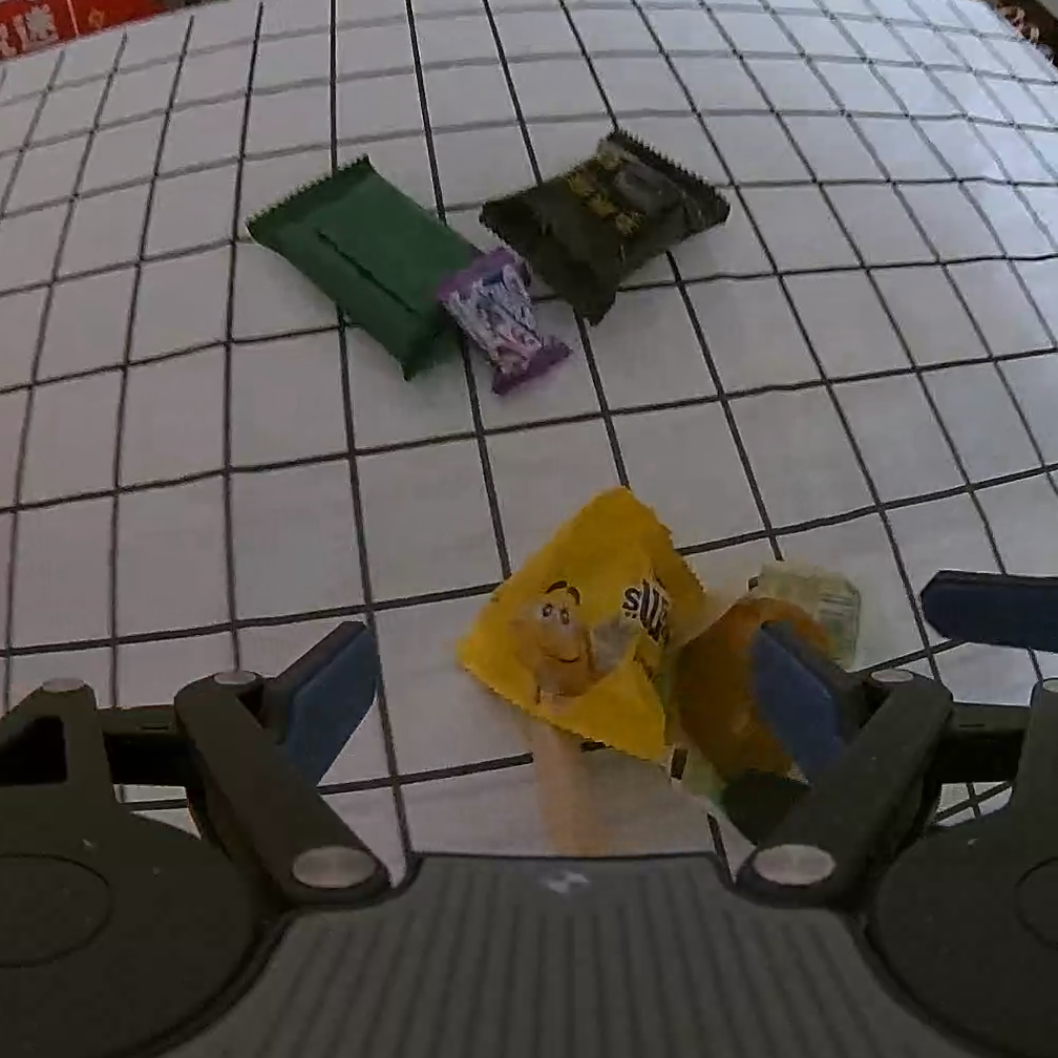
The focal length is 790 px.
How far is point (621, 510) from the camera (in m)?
0.169
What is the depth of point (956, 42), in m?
0.379
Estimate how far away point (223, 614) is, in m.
0.195
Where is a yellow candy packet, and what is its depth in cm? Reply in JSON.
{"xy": [575, 640], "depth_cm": 16.8}
